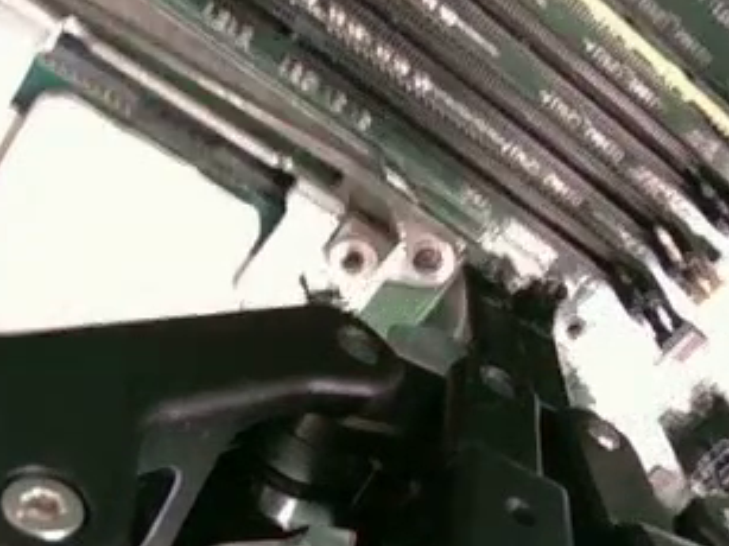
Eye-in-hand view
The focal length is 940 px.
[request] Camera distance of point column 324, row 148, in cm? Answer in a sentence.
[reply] Relative to the camera, point column 324, row 148 sits at a depth of 15.6 centimetres.
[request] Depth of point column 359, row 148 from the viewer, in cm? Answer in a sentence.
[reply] Point column 359, row 148 lies at roughly 15.7 centimetres from the camera.
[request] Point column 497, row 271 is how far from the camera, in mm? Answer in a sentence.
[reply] Point column 497, row 271 is at a depth of 172 millimetres.
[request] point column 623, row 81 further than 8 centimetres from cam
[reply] yes
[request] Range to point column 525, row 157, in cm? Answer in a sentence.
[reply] Point column 525, row 157 lies at roughly 15.9 centimetres from the camera.
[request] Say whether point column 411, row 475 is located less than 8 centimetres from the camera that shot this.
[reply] no
